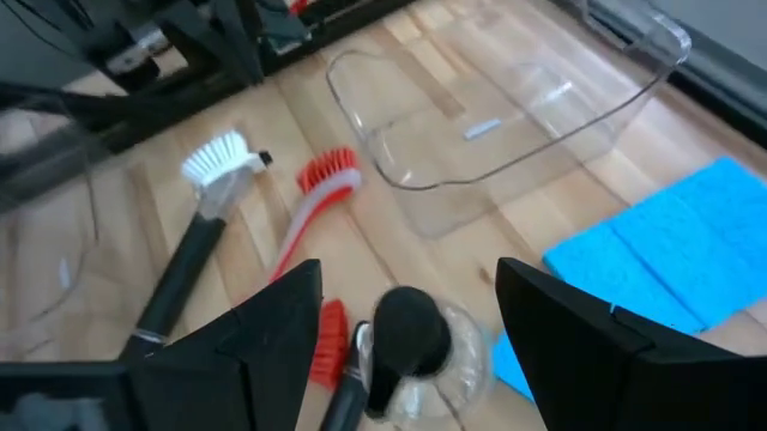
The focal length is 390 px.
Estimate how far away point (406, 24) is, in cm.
50.7
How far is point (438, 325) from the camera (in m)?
0.127
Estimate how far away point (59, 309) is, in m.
0.392
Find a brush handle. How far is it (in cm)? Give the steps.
Pixel: (161, 315)
Opposite edges: (158, 282), (187, 297)
Size in pixels = √((187 − 158)² + (297 − 282)²) = 33 px
True size ≈ 2.9 cm
Depth = focal length × true size / size in pixels = 390 × 2.9 / 33 = 34.3 cm
